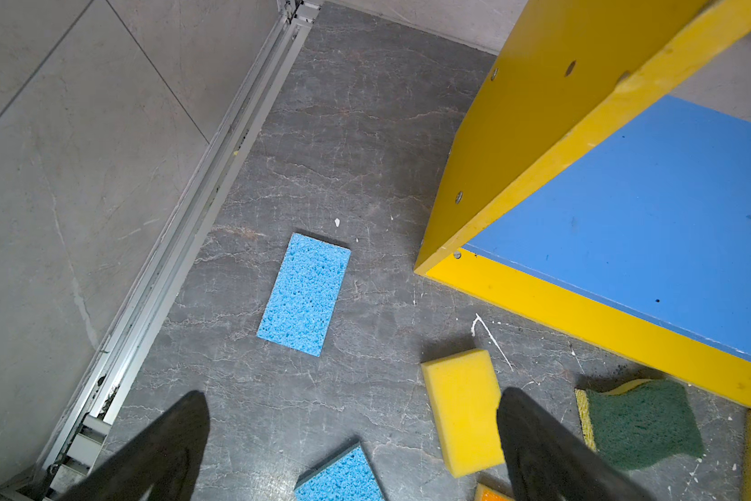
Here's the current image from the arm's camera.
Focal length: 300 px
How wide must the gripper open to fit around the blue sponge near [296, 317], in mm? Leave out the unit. 74
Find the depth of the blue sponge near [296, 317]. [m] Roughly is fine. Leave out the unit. 0.35
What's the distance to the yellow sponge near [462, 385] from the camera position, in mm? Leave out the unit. 317
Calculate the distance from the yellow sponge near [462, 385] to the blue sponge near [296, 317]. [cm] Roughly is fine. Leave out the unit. 19
